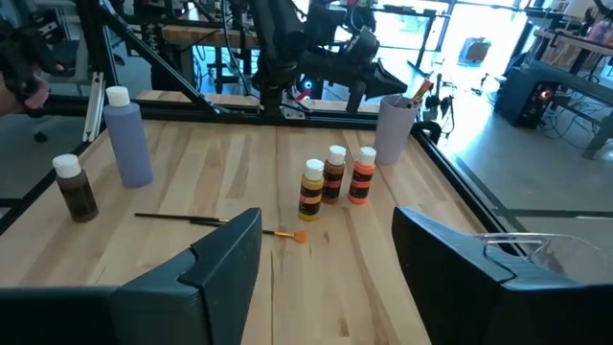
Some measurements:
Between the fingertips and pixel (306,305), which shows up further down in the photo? Pixel (306,305).
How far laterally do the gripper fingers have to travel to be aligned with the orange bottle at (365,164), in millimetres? Right 87 millimetres.
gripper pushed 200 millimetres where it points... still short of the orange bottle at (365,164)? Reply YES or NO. YES.
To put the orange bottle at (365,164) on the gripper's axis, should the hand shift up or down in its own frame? Down.
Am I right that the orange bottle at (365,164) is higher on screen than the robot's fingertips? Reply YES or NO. YES.
